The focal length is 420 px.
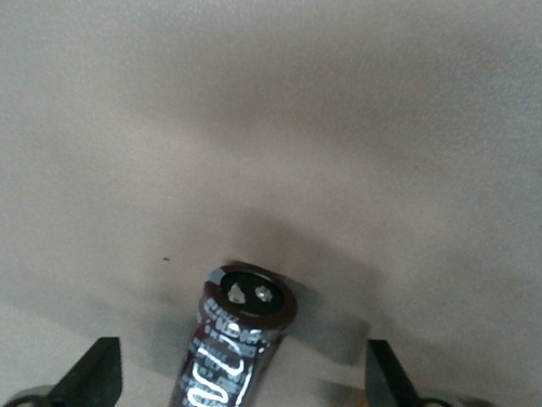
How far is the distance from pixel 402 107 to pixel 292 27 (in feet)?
0.125

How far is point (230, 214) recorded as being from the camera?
0.138 metres

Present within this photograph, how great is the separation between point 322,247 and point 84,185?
0.269 feet

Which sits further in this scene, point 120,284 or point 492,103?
point 120,284

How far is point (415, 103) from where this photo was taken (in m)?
0.118

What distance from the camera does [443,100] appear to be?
11.7cm

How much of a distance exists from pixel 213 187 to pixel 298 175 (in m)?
0.027

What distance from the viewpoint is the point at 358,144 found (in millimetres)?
124

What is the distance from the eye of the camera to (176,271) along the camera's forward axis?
149mm

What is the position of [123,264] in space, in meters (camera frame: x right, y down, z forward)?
(-0.053, 0.022, 0.150)

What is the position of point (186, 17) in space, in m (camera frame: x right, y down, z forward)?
(-0.023, -0.052, 0.116)

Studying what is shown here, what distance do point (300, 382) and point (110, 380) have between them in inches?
2.73

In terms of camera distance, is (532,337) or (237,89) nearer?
(237,89)

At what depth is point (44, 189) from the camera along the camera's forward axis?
0.142 m

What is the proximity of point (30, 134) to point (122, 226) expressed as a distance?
4.2 centimetres

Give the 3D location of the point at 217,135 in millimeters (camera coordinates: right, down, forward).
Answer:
(-16, -21, 128)

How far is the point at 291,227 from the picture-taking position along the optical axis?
5.39 inches

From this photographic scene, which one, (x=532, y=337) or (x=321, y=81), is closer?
(x=321, y=81)

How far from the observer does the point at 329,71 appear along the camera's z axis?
0.117m

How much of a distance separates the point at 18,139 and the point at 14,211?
0.028 meters

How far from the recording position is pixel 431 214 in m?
0.130
